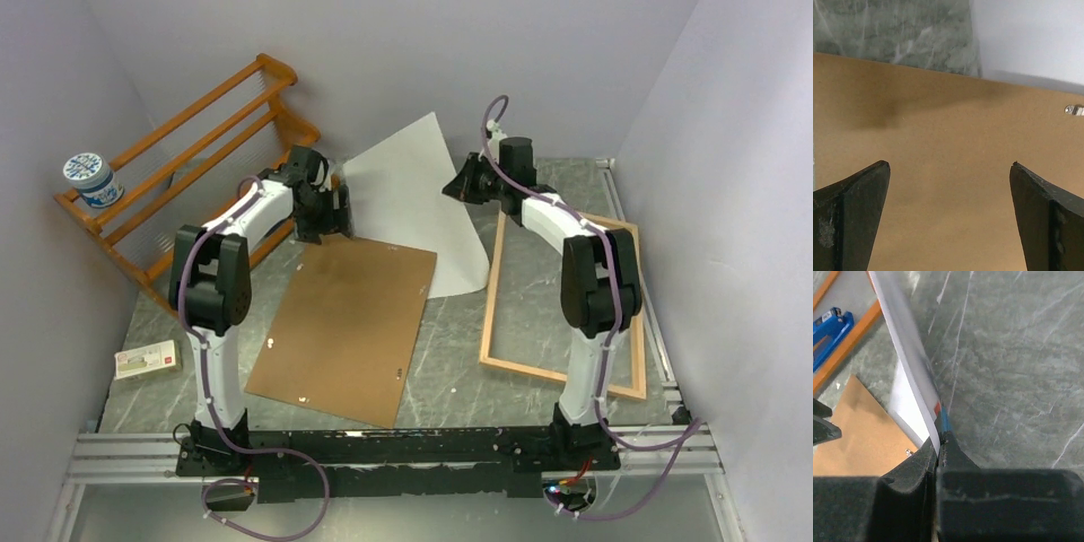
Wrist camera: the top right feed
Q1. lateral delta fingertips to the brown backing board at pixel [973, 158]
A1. Right 1.9 centimeters.

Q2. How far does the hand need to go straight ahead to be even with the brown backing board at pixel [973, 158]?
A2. 3.9 centimeters.

